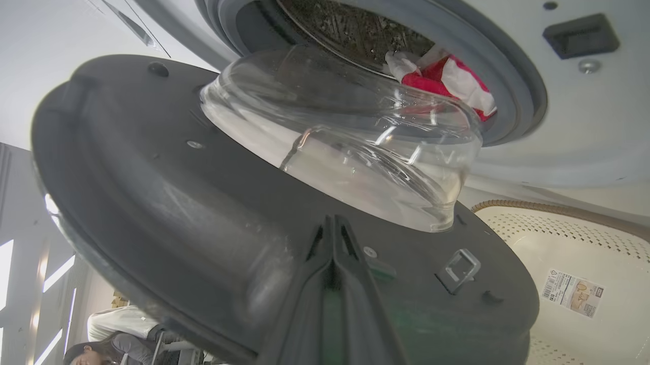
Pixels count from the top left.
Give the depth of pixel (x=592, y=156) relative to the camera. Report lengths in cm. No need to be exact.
22 centimetres.
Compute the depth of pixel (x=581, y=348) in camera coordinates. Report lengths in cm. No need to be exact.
38 centimetres.
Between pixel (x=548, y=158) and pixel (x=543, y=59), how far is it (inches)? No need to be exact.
7 inches.
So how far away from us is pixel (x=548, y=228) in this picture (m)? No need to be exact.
0.43 metres.
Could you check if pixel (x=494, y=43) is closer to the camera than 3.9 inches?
No.
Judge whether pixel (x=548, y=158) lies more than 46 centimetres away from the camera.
No.
